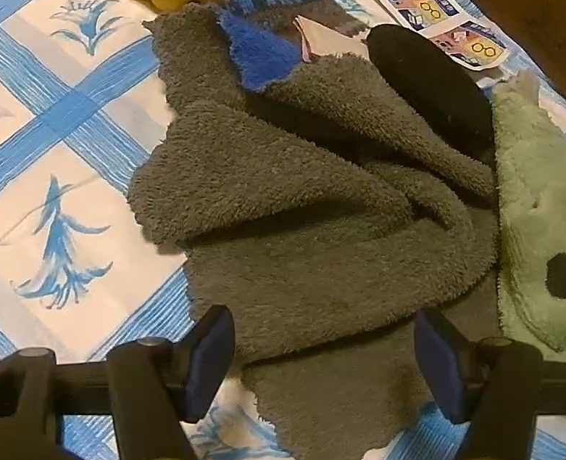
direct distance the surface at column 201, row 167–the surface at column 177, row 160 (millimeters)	12
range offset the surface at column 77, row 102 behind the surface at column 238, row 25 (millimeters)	36
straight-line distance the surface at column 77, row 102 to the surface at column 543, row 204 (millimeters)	240
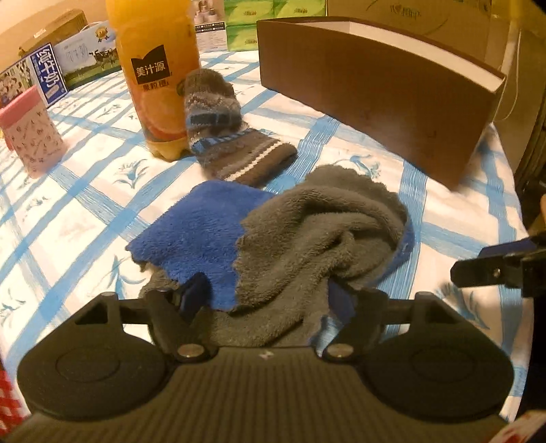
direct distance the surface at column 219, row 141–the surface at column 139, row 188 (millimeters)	101
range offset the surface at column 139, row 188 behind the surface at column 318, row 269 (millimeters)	107
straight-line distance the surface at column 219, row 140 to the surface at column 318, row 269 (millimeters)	158
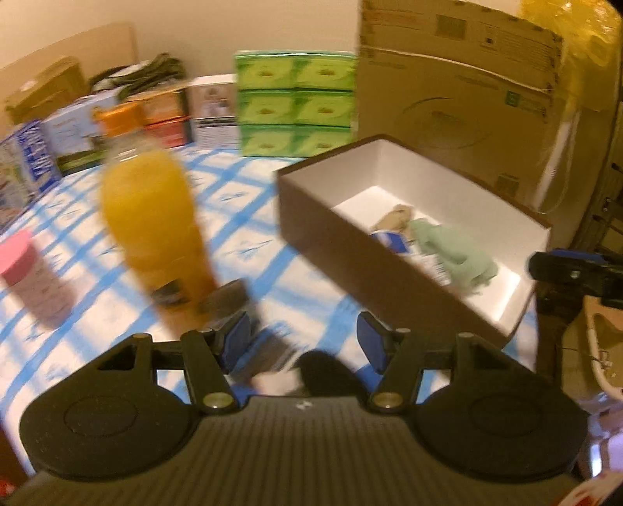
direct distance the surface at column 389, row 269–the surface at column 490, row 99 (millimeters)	413
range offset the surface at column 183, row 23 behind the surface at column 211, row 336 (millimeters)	996
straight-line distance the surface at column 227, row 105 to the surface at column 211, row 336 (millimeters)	667
